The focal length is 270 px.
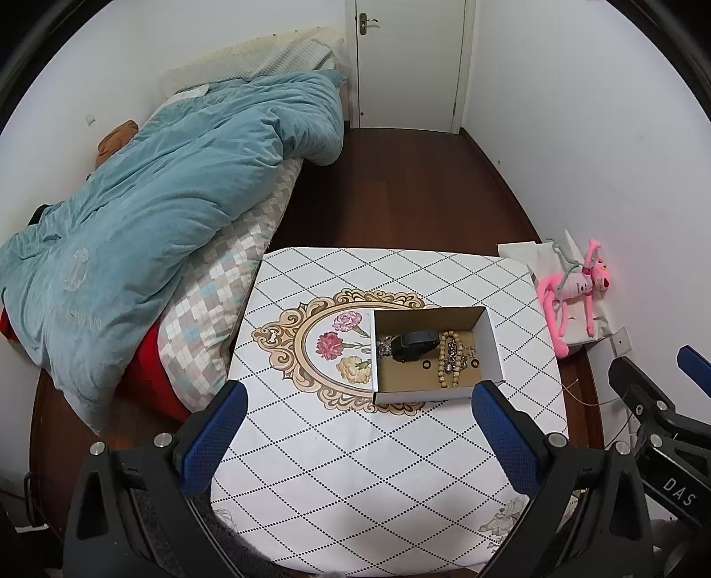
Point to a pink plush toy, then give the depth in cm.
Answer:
(573,289), 71.3 cm

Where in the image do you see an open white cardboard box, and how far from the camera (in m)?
(493, 342), 0.358 m

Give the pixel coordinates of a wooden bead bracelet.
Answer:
[441,363]

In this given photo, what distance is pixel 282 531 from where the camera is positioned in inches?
10.66

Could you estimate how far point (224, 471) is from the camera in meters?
0.316

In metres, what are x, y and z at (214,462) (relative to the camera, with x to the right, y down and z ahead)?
(-0.050, 0.056, 0.074)

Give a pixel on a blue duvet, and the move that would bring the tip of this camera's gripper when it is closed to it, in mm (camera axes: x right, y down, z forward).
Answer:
[147,222], offset (-374, -177, 232)

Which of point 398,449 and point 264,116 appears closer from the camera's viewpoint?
point 398,449

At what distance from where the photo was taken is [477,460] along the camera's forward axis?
323 mm

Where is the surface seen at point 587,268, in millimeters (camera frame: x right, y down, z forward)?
(780, -115, 679)

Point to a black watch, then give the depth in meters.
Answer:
(413,346), 0.384 meters

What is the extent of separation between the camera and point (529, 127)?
0.979 metres

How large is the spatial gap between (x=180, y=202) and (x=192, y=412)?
407mm

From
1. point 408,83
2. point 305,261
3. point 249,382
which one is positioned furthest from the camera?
point 408,83

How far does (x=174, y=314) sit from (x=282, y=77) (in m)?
1.525

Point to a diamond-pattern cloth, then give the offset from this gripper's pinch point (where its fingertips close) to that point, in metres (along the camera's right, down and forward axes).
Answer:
[355,466], offset (-0.003, 0.193, 0.200)

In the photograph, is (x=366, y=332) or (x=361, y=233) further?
(x=361, y=233)

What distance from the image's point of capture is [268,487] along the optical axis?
30.9 centimetres

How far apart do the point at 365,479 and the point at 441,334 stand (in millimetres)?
258

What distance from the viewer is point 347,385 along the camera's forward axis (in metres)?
0.398

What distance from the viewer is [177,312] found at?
0.417 m

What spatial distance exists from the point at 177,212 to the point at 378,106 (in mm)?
2057

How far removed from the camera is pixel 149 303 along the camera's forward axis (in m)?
0.368
